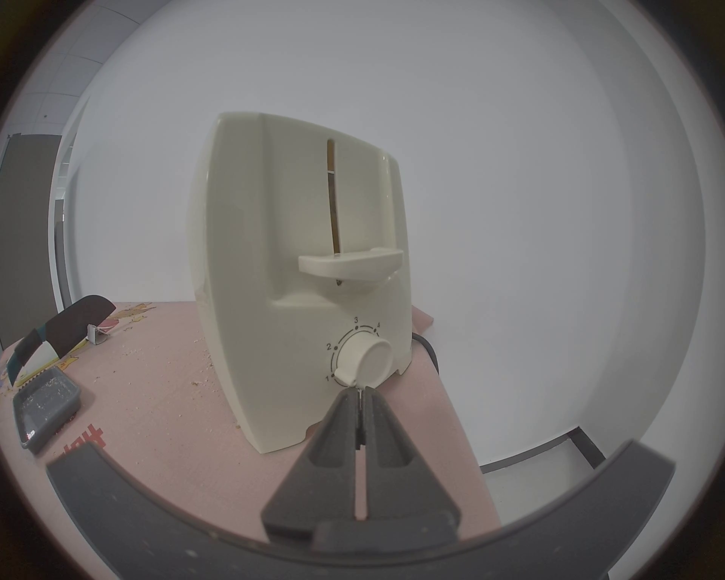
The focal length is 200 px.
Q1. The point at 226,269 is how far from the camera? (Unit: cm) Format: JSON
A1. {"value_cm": 6.2}

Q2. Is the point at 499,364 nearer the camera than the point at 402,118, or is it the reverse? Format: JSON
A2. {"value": "point at 402,118"}

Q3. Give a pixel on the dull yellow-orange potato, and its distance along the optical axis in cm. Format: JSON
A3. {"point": null, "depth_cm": null}

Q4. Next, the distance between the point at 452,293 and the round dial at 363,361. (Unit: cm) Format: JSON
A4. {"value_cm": 31.5}

